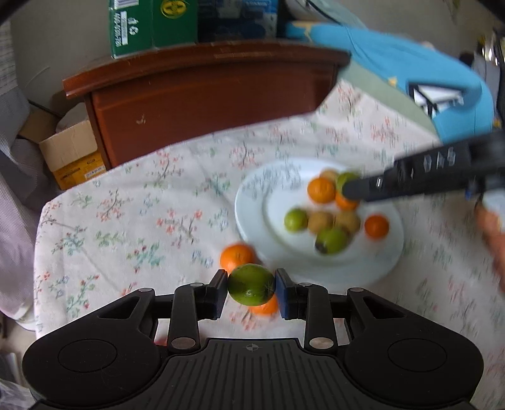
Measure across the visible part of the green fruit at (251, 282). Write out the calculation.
Physical size ≈ 2.7 cm
Endpoints: (251, 263), (251, 306)
Size in the image = 306 - 263 = 43 px
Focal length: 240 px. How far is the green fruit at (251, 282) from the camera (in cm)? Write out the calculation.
Distance = focal length × physical size / size in the image = 240 × 2.7 / 43 = 15.1 cm
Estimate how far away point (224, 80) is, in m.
0.310
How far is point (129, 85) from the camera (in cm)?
24.3
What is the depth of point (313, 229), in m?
0.237
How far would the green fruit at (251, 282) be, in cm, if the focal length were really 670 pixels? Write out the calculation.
Distance = focal length × physical size / size in the image = 670 × 2.7 / 43 = 42.1 cm
